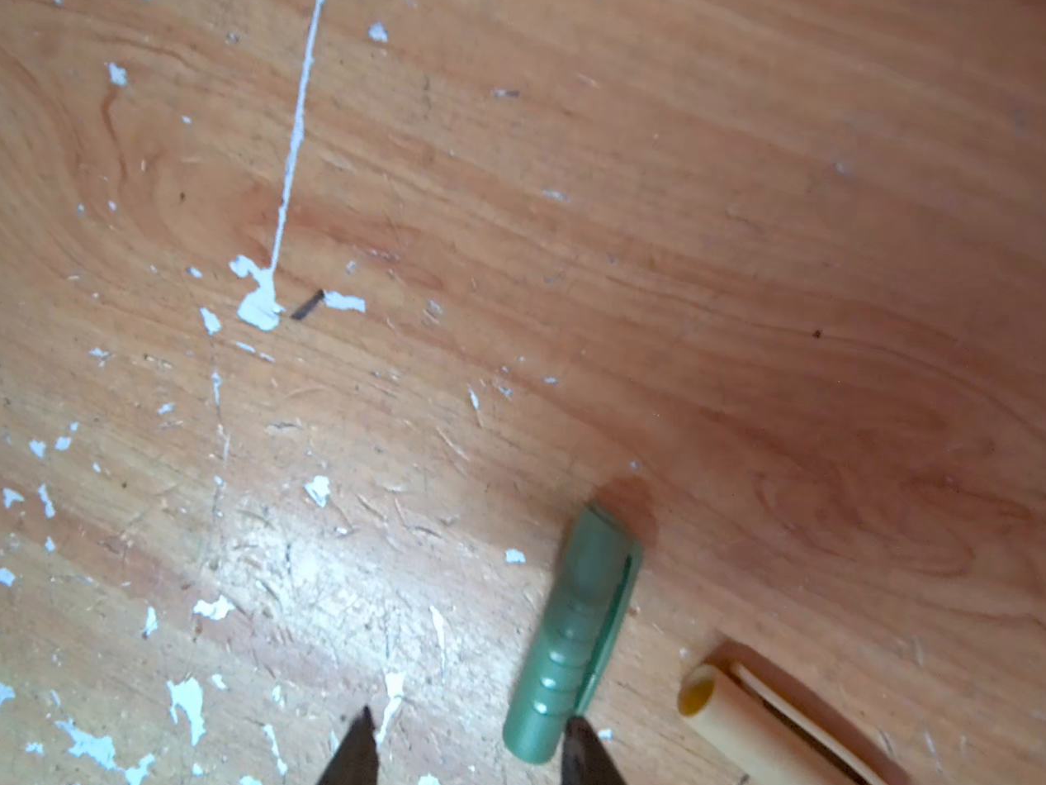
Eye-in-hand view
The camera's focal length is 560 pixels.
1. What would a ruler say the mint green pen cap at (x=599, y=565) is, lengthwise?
Roughly 6 centimeters.
